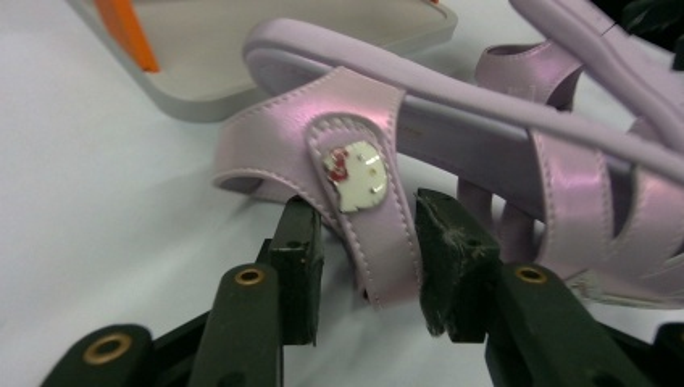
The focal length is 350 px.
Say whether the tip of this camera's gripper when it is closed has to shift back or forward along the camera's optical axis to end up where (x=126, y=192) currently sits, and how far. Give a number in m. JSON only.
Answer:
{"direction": "forward", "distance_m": 0.019}

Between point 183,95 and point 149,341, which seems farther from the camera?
point 183,95

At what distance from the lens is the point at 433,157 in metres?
0.119

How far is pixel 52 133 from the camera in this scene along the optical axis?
0.469 feet

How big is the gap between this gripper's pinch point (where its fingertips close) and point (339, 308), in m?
0.036

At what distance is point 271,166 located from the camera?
9.0 cm

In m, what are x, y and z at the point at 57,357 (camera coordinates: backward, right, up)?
(-0.096, -0.079, -0.045)

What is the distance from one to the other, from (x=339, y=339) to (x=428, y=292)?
4.2cm

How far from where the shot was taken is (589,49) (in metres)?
0.171

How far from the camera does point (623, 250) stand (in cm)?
11.1

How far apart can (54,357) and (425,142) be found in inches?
4.83

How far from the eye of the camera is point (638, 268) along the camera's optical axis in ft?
0.373

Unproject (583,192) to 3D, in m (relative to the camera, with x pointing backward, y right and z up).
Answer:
(-0.089, 0.061, 0.000)

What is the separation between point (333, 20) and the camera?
24.0cm

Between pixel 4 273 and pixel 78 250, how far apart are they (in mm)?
19

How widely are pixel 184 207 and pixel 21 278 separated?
51mm

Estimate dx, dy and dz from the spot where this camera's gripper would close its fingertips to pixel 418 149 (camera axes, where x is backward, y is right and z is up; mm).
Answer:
(-2, 16, 22)

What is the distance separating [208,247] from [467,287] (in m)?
0.091

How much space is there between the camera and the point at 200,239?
0.127 metres

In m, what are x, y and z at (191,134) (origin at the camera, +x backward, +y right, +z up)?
(-0.159, -0.069, 0.027)

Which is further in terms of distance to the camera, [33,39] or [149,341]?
[33,39]

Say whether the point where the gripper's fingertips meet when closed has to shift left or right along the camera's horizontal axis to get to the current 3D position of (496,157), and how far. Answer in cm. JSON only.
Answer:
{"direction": "right", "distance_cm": 3.6}

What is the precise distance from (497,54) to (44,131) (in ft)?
0.785

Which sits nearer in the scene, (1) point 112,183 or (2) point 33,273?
(2) point 33,273

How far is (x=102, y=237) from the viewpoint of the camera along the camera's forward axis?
120mm

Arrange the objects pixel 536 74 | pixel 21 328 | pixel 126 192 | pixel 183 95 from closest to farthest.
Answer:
pixel 21 328
pixel 126 192
pixel 183 95
pixel 536 74

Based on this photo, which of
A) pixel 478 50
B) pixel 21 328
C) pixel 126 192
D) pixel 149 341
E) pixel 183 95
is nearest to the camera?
pixel 149 341
